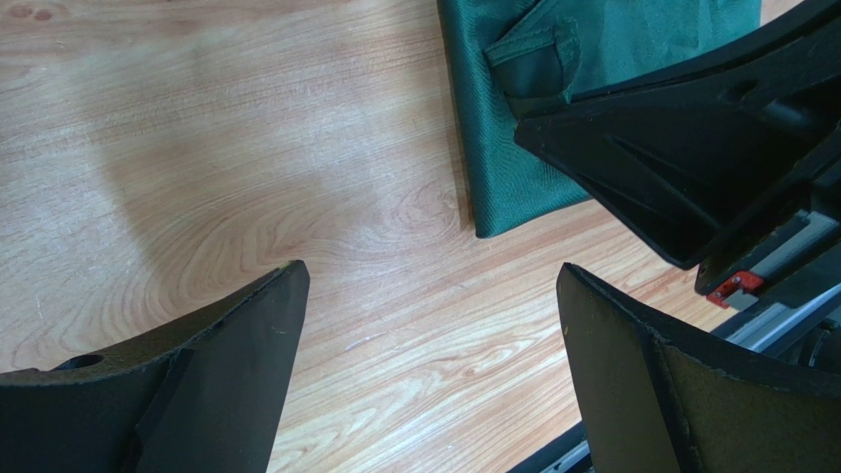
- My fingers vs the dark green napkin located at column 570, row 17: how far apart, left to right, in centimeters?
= right 6.7
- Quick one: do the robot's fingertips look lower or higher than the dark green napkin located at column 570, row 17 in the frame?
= lower
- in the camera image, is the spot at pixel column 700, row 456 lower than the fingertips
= yes
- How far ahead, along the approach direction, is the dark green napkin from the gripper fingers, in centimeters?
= 14.7
